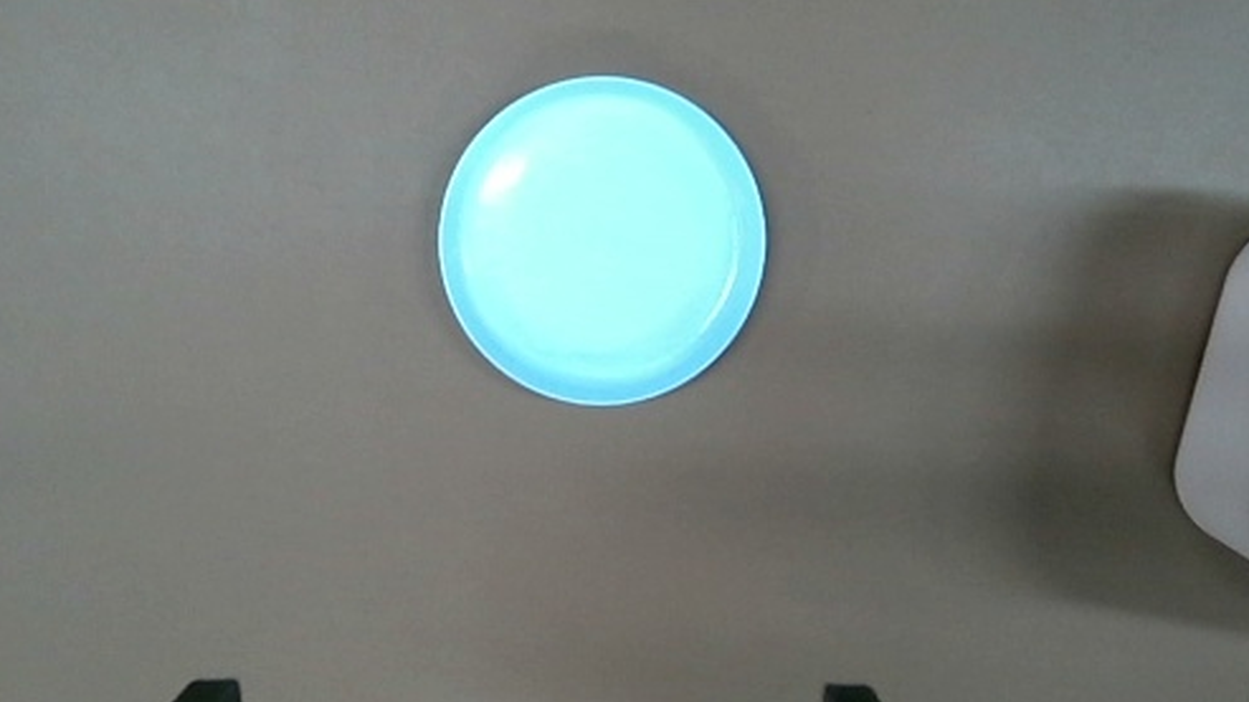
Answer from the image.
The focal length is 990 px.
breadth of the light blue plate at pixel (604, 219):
186 millimeters.
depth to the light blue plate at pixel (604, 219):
572 millimeters.
